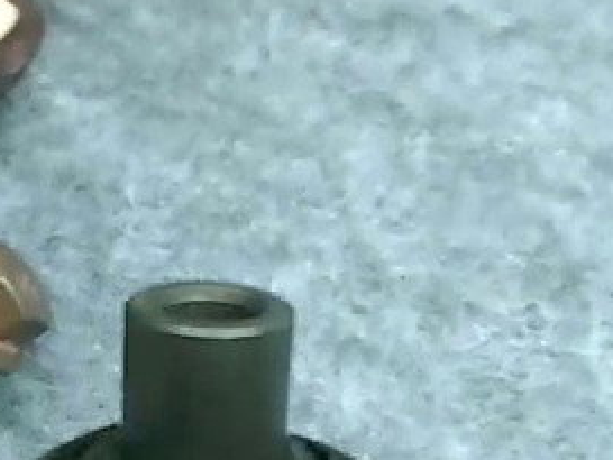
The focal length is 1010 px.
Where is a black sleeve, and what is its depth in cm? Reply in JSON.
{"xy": [207, 402], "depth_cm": 10.5}
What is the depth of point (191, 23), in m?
0.152
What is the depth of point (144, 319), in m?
0.107
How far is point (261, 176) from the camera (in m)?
0.151
